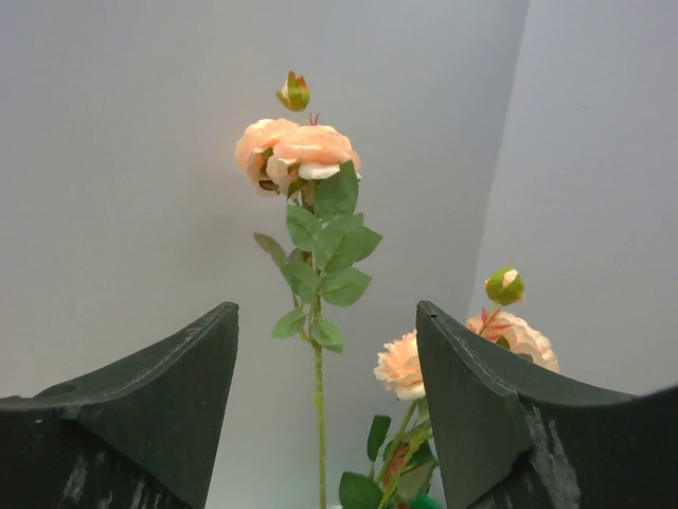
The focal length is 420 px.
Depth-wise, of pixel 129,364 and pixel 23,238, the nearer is pixel 129,364.
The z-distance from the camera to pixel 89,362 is 0.467 m.
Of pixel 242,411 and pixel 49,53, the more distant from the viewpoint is pixel 242,411.
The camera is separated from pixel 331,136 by 0.337 m.
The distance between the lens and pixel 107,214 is 0.440 m.
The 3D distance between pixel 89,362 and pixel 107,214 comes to 0.171 m.
